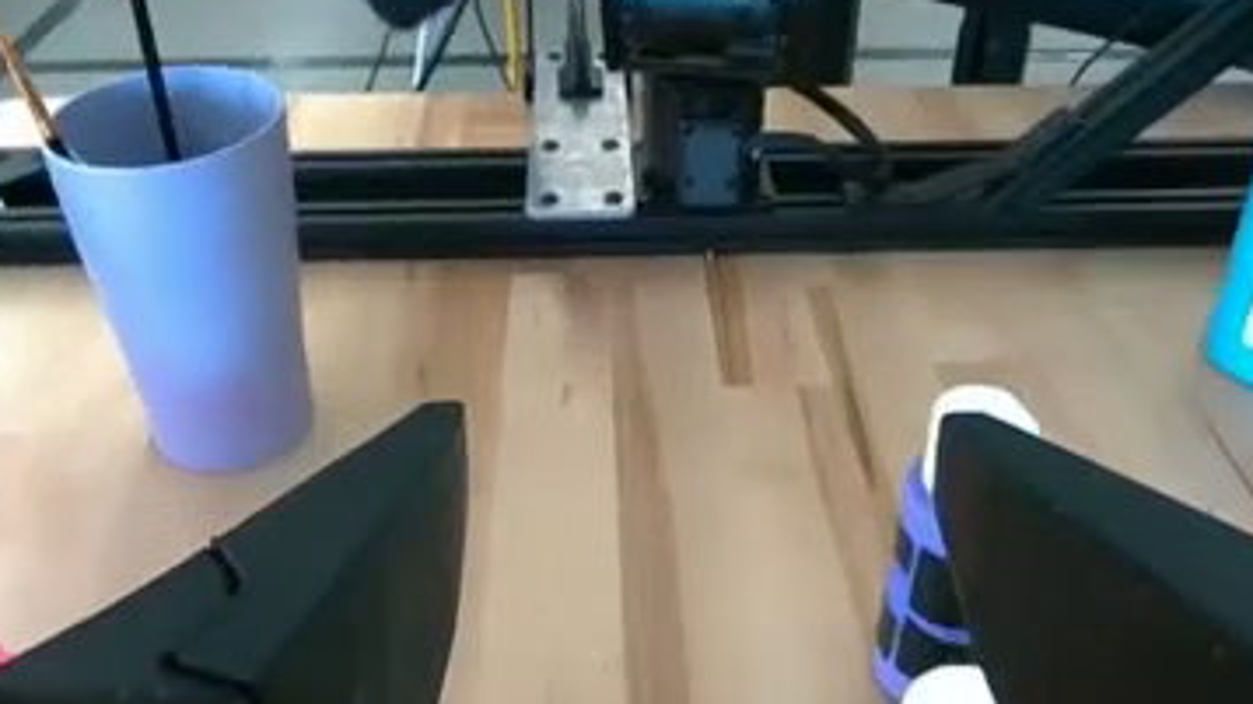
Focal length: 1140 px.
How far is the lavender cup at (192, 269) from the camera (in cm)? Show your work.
Physical span ≈ 6.5 cm
Edges: (91, 281), (296, 258)
Apparent span = √((296 − 91)² + (281 − 258)²) = 206 px
Depth = focal length × physical span / apparent span = 1140 × 6.5 / 206 = 36.0 cm
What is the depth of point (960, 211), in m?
0.530
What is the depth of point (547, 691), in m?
0.334
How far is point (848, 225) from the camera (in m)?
0.532
